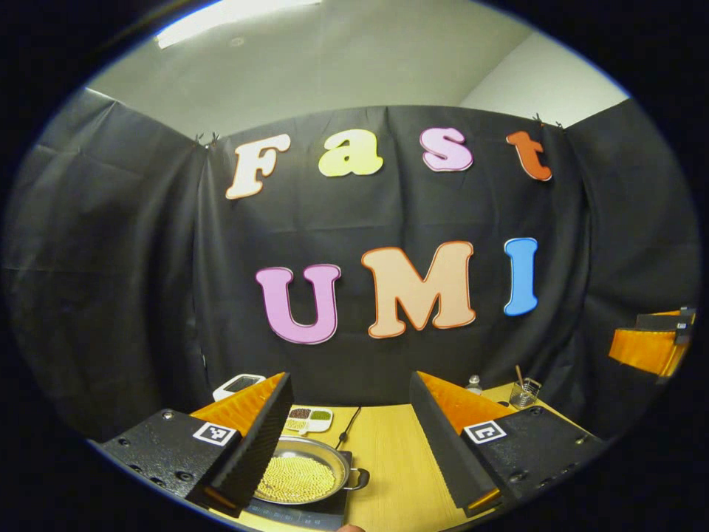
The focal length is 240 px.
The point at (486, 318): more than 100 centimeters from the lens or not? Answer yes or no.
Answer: No.
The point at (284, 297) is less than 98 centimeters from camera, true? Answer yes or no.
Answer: Yes.
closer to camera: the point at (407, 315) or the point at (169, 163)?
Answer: point at (407, 315)
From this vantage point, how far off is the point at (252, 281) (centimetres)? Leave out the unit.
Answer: 74.4
